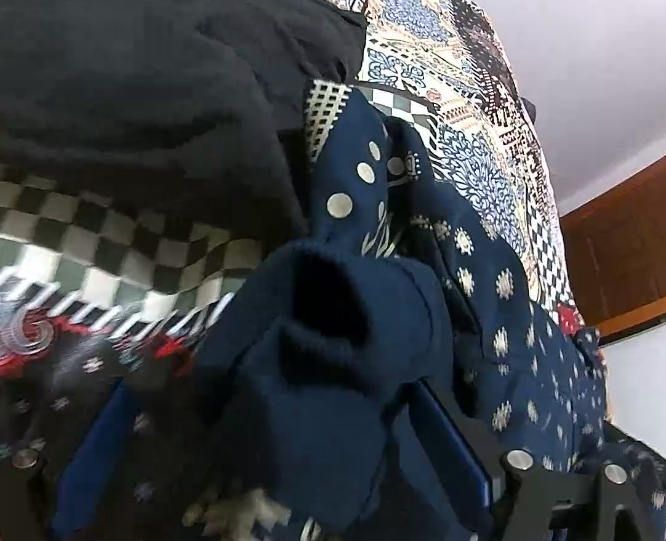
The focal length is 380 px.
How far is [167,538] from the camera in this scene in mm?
87

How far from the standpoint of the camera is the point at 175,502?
9.3 cm

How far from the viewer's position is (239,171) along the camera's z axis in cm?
9.5

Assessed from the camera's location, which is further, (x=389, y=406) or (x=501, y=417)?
(x=501, y=417)

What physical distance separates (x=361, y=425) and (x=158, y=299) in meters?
0.106

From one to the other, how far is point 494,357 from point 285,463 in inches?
4.54

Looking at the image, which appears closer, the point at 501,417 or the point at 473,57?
the point at 501,417

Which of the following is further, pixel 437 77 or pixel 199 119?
pixel 437 77

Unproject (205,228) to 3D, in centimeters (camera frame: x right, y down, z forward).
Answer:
(-6.0, -2.0, 17.1)

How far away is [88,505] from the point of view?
0.059m

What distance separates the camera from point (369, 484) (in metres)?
0.097

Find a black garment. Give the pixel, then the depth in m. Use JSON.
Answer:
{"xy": [75, 37], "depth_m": 0.066}

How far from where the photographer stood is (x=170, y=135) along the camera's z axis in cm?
8.5

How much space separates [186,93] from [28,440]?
14.0cm

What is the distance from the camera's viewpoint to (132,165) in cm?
8.7

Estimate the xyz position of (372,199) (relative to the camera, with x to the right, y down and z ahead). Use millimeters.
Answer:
(13, -23, 123)

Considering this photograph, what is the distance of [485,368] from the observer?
0.158 meters

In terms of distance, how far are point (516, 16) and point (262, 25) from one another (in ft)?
4.848
